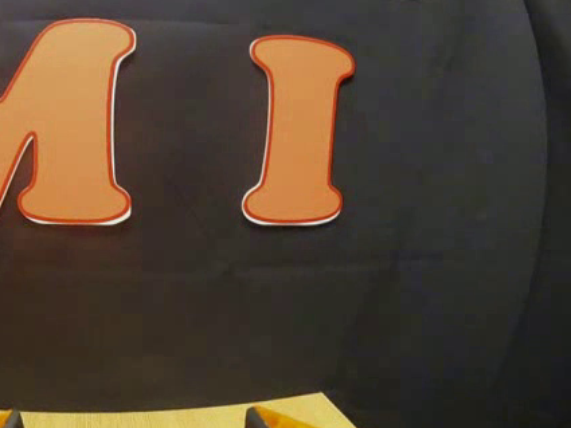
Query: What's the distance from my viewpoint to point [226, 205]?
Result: around 59 centimeters
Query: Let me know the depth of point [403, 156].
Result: around 70 centimeters
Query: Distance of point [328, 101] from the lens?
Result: around 62 centimeters
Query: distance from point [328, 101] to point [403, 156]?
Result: around 17 centimeters
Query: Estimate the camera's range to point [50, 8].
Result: around 45 centimeters
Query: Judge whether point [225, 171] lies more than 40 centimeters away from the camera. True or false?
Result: true
